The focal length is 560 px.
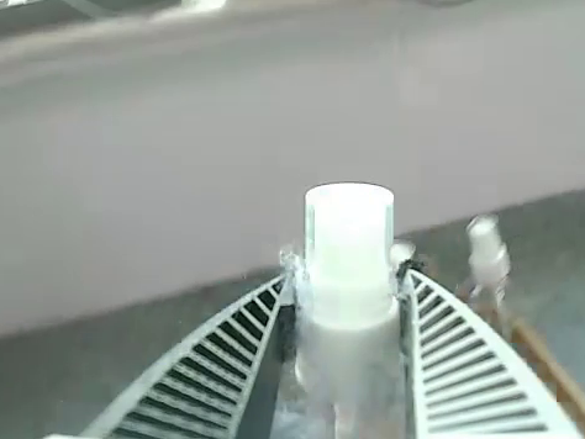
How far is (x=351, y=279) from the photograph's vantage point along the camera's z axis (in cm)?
12.0

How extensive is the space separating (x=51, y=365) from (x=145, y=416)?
1.565ft

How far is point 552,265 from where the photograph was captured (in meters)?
0.524

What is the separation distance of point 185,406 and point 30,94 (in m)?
0.393

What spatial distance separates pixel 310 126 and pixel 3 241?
0.281 m

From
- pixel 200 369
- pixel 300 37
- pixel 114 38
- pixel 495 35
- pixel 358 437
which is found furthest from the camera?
pixel 495 35

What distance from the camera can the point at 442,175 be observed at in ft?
1.823

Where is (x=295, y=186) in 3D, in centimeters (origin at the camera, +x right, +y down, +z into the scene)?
(0.3, -3.1, 52.5)

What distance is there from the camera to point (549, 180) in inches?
23.26

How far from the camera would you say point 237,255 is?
55.5 centimetres

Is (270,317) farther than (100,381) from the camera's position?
No

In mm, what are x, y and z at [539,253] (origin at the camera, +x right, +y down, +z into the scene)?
(242, 33, 538)

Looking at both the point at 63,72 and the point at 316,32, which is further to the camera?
the point at 316,32

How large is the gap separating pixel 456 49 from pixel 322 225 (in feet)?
1.350

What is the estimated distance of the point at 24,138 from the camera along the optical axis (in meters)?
0.443

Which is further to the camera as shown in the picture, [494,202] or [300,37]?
[494,202]

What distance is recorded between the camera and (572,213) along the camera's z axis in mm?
575

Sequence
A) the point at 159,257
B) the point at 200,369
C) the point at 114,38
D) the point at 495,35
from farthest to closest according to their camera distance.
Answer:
the point at 159,257
the point at 495,35
the point at 114,38
the point at 200,369

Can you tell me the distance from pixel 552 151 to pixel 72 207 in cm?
46.9

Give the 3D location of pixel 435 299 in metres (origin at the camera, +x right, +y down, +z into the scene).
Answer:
(0.031, 0.017, 0.119)

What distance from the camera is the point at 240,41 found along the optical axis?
43.4 cm

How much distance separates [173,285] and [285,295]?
0.446 metres

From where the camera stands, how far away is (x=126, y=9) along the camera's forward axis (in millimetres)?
384
